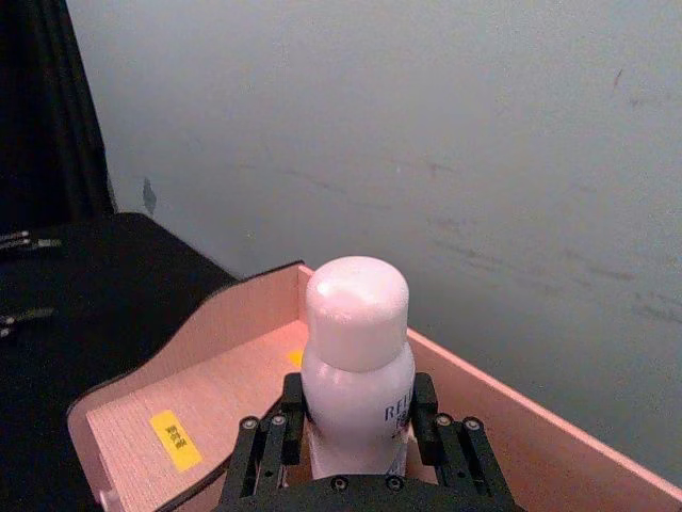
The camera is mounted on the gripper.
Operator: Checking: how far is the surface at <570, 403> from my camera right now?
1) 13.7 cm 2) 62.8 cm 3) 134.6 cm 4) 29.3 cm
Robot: 4) 29.3 cm
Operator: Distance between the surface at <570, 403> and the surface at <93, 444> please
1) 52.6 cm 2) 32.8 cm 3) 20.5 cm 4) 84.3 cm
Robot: 2) 32.8 cm
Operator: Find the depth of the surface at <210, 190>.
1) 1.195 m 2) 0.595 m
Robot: 2) 0.595 m
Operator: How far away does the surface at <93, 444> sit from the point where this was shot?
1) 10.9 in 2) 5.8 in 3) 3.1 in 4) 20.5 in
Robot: 1) 10.9 in
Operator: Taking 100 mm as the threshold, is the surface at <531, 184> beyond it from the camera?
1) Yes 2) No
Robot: 1) Yes
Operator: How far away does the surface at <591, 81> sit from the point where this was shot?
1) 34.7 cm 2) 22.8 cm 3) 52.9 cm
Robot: 2) 22.8 cm
